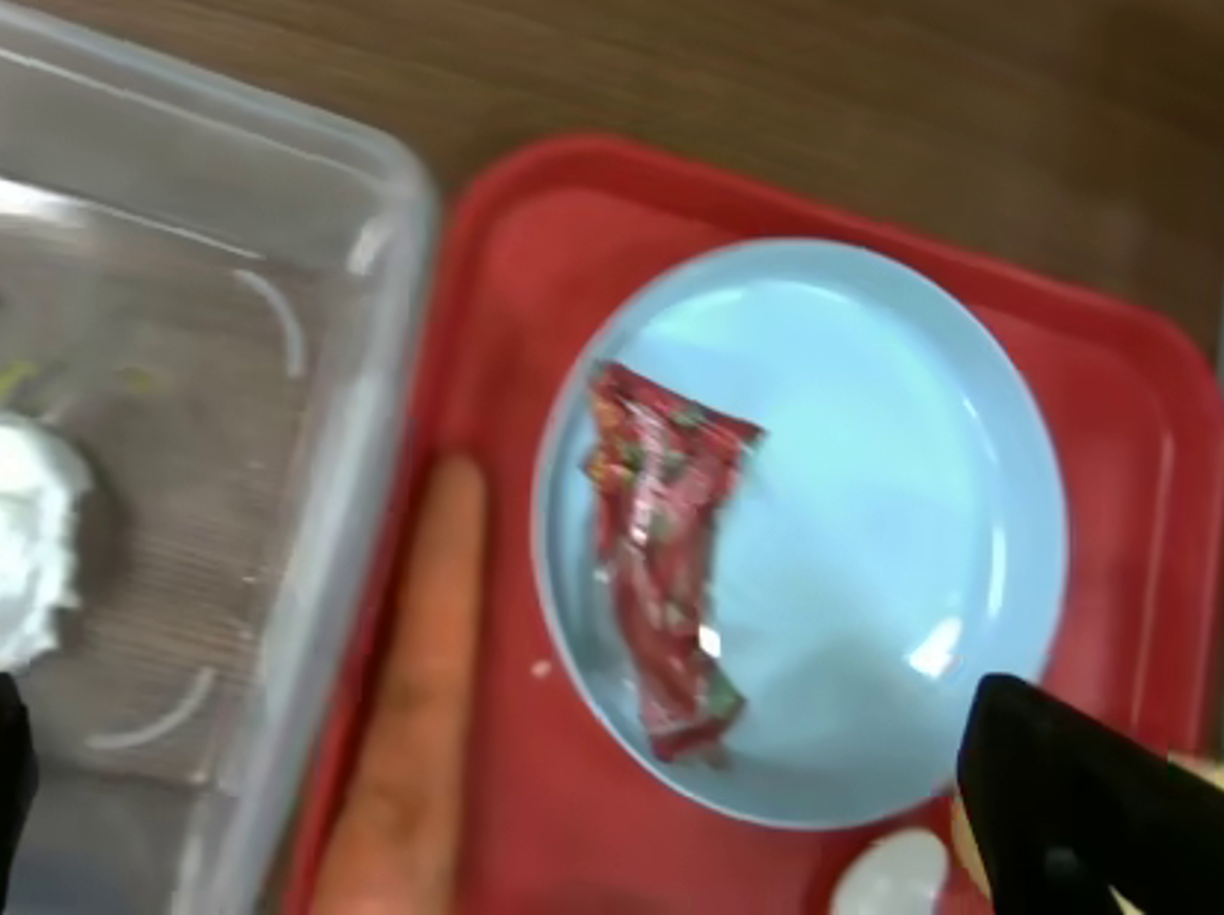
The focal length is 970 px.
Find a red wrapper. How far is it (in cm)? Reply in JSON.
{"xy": [671, 445], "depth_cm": 28.8}
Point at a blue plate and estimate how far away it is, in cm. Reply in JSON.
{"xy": [890, 543], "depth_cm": 32.7}
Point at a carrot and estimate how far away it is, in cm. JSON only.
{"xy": [389, 866], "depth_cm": 25.0}
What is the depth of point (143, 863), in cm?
27.2
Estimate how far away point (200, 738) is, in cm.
27.9
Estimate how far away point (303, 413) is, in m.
0.295
